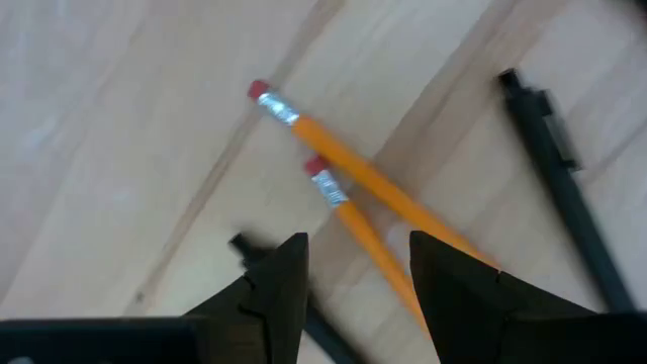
Tell me how the hand must move, in its own frame, to be at the orange pencil at (308,130). -> It's 17 millimeters left, 33 millimeters up and 23 millimeters forward.
L/R offset to the metal ferrule at (325,181) from the tips? -> Estimate: 11 millimeters left.
How far does the TCP still need to travel forward to reach the level of the metal ferrule at (325,181)? -> About 24 millimeters.
